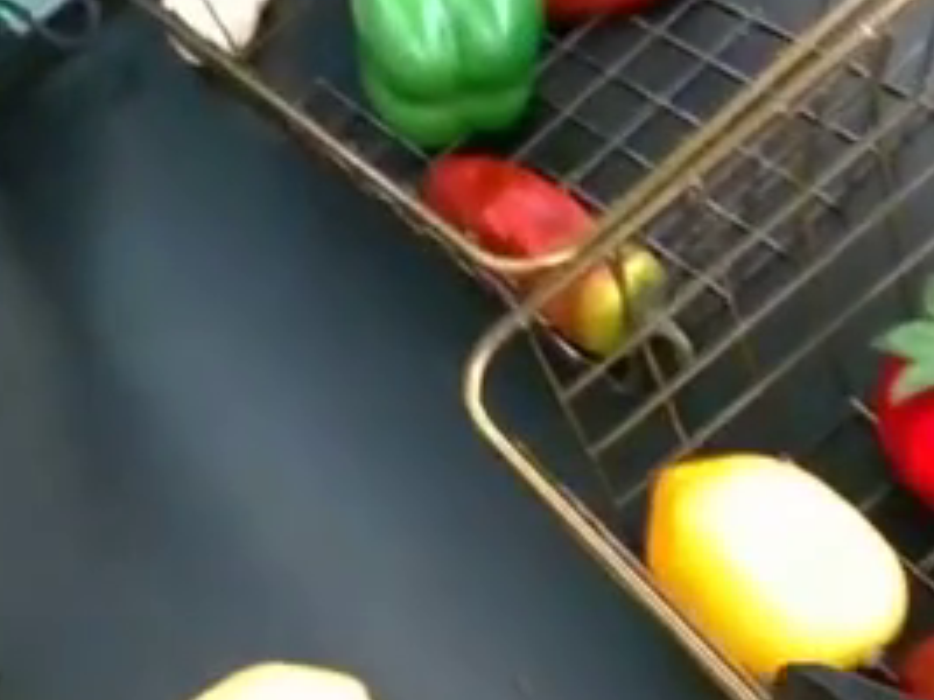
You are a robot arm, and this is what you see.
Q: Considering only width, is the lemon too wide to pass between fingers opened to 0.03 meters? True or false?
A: True
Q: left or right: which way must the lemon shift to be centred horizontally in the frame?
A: Left
